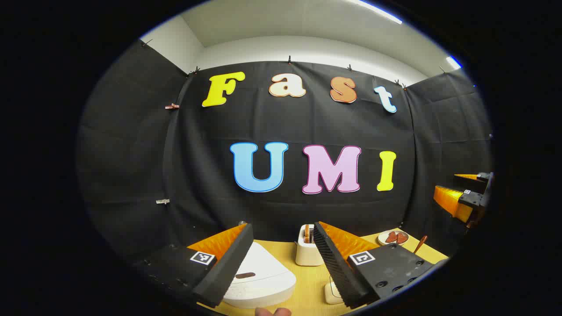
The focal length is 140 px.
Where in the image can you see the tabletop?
(307, 284)

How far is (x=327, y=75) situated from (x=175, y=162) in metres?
1.249

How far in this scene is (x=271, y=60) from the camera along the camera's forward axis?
2.701ft

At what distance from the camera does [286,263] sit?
1.558 ft

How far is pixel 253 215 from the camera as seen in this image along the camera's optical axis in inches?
29.30

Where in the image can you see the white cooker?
(258, 276)

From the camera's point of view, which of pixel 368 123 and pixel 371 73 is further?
pixel 371 73

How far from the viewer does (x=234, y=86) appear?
796mm

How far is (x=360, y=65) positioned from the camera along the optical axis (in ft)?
2.639

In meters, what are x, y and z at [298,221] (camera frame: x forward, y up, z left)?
(0.744, -0.409, -0.103)

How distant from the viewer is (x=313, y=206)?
74.6 cm

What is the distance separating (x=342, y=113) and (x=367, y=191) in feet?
1.835

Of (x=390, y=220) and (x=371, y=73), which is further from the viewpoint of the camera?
(x=371, y=73)

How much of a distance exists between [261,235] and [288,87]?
1.066 m

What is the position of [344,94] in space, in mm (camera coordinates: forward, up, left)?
(768, 497, -417)

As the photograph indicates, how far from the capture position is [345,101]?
0.765 metres

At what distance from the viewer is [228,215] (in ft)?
2.433

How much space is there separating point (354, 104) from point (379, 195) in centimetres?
68.3

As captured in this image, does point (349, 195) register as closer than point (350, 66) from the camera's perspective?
Yes
